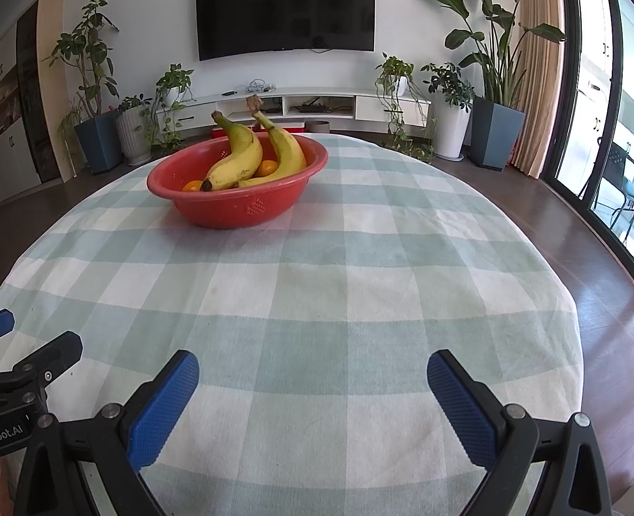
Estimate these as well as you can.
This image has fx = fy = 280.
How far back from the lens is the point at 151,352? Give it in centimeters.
15.4 cm

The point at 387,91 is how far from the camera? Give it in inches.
62.9 in

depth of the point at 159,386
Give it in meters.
0.071 m

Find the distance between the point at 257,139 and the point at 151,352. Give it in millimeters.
254 mm

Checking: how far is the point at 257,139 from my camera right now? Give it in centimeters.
30.3 cm

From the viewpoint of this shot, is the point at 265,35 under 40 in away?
No

